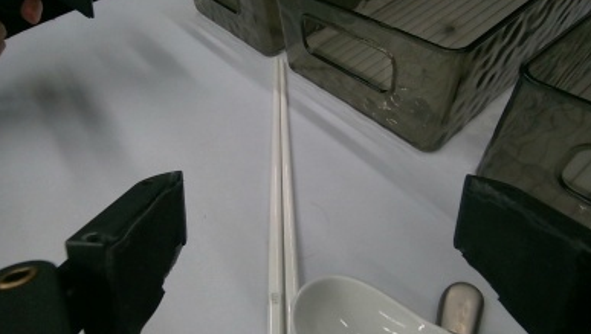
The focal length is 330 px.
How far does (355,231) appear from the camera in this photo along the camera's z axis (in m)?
0.191

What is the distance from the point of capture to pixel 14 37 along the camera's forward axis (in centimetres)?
42.3

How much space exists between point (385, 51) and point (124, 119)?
224 millimetres

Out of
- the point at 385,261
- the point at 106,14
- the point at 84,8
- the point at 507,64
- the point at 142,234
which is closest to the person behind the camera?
the point at 142,234

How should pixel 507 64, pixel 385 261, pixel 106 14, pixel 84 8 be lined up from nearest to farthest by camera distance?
pixel 385 261
pixel 507 64
pixel 84 8
pixel 106 14

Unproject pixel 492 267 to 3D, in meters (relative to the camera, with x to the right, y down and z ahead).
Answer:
(0.047, 0.024, 0.081)

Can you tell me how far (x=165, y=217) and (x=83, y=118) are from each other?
10.94 inches

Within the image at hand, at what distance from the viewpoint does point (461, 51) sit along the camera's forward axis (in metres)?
0.157

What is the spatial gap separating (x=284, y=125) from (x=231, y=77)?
0.282 feet

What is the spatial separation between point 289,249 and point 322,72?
13.6 centimetres

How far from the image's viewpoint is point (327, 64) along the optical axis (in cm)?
24.1

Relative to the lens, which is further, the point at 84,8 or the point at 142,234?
the point at 84,8

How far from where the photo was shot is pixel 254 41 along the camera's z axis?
1.021 ft

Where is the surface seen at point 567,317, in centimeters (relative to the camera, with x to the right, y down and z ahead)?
(5.1, 2.8, 6.4)

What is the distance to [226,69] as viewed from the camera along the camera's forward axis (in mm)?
307

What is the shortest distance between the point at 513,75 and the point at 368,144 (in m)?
0.111

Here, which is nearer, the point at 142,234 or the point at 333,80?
the point at 142,234

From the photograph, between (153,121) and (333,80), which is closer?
(333,80)

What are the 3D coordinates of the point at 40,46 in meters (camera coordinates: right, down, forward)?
(-0.313, -0.148, 0.394)

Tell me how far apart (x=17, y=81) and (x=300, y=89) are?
0.317 m

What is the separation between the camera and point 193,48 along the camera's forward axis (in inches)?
13.36

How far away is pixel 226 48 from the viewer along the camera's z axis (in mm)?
330

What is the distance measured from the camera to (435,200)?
7.70 inches
